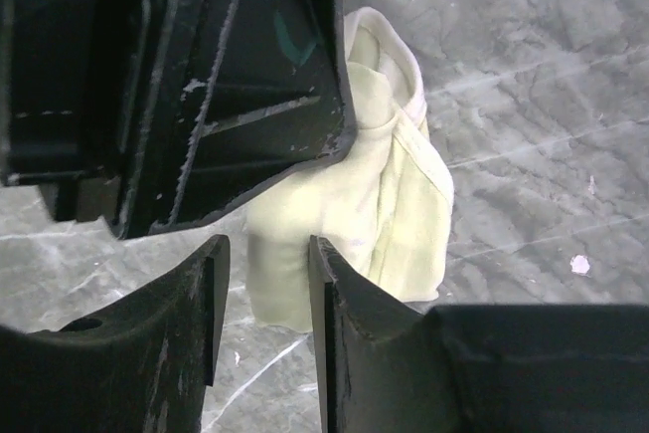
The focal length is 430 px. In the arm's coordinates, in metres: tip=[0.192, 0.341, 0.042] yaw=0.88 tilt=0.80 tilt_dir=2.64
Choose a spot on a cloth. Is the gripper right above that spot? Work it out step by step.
Cloth: at (373, 201)
Going straight down, the gripper lands at: (271, 244)
Offset right in the image ~ 0.036 m
Offset up in the image ~ 0.015 m
Image right, in the arm's axes = (cos(yaw), sin(yaw)) = (cos(0.88), sin(0.88)) = (0.637, 0.771)
Image up, in the arm's axes = (-sin(yaw), cos(yaw)) = (-0.771, 0.637)
Move = offset right * image right + offset up * image up = 0.036 * (0.637, 0.771) + 0.015 * (-0.771, 0.637) = (0.011, 0.037) m
New position = tip + move = (0.192, 0.341) + (0.011, 0.037) = (0.203, 0.378) m
Length of the move = sqrt(0.011**2 + 0.037**2) = 0.039 m
Lined up (within 0.02 m)? 0.039 >= 0.02, so no
